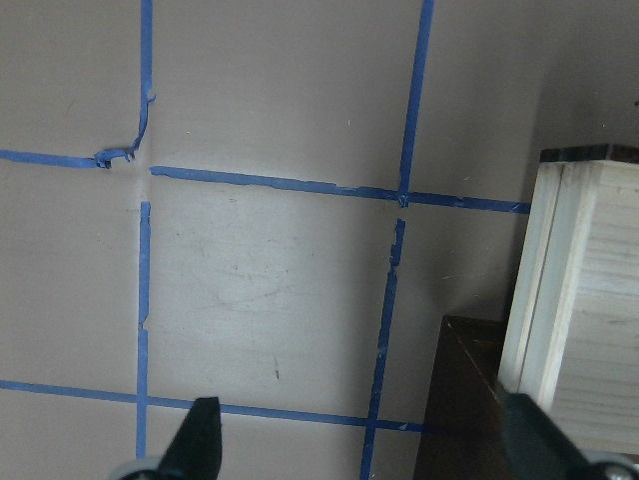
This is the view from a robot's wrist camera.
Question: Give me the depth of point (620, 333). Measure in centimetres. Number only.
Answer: 32.6

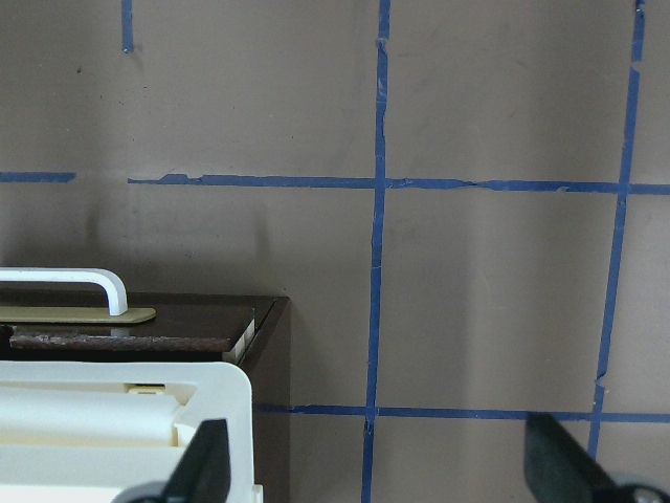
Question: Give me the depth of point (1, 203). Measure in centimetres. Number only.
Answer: 49.2

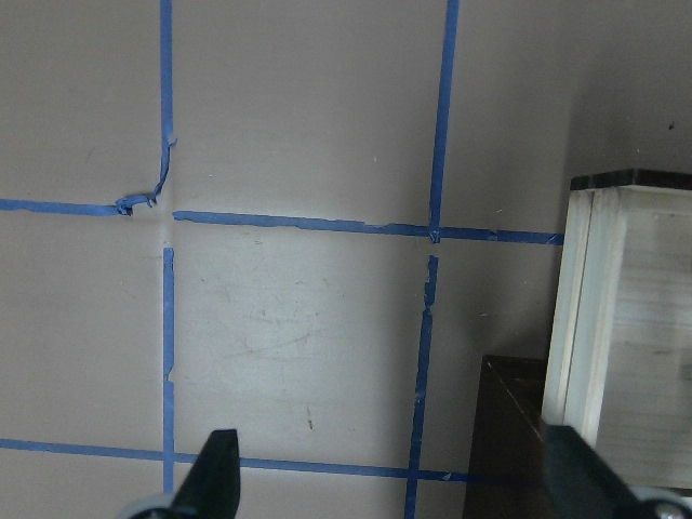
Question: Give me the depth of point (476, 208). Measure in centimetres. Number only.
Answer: 44.4

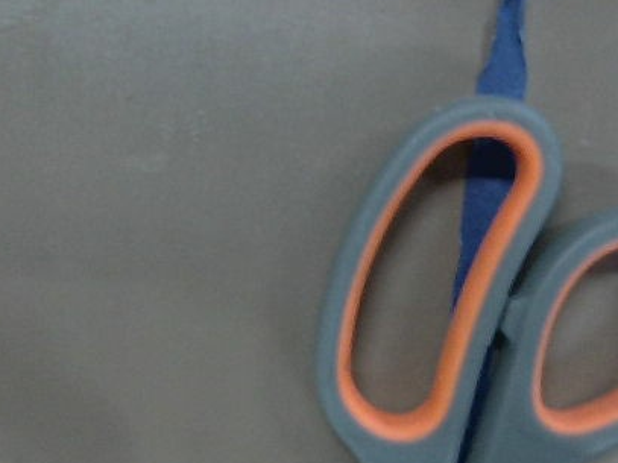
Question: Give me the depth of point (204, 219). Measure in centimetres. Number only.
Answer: 14.5

